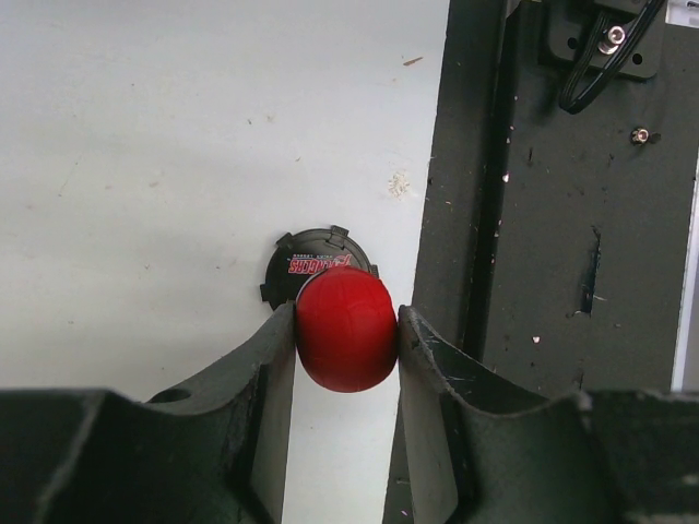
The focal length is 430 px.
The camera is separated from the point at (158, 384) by 20.6 centimeters.
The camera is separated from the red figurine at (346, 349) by 12.7 centimeters.
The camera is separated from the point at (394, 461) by 22.7 centimeters.
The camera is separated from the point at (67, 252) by 19.9 centimeters.
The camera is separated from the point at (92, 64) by 20.0 centimeters.
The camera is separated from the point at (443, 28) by 22.7 centimeters.
